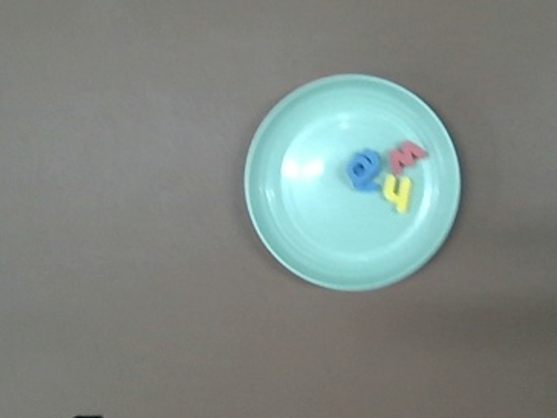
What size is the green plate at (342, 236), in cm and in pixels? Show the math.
True size ≈ 20.0 cm
Opposite edges: (352, 75), (352, 290)
Apparent size = 290 - 75 = 215 px
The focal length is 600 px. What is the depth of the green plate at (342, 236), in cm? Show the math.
Depth = focal length * true size / apparent size = 600 * 20.0 / 215 = 55.8 cm
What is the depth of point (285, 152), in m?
0.571
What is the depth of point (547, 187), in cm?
56.4
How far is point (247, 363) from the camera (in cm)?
59.7
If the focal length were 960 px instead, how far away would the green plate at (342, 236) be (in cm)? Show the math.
Depth = focal length * true size / apparent size = 960 * 20.0 / 215 = 89.3 cm
